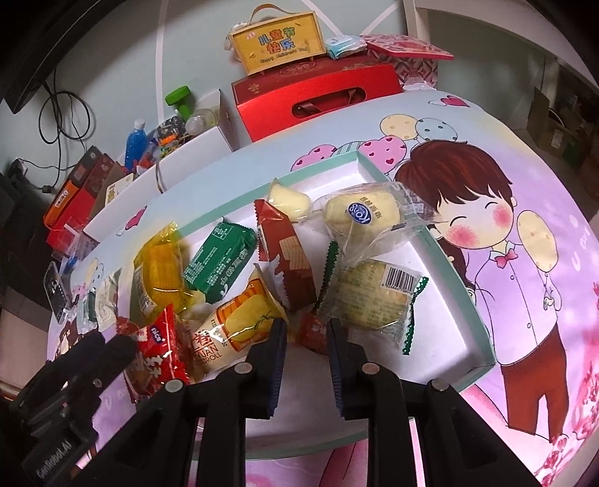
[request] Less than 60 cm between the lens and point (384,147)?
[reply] yes
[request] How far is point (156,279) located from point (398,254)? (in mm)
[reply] About 222 mm apart.
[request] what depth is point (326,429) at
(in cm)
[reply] Depth: 13.7 cm.
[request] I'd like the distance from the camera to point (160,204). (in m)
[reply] Around 0.325 m.
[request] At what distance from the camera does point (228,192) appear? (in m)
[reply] 0.285 m, roughly.
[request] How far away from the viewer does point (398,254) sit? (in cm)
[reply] Depth: 18.5 cm.
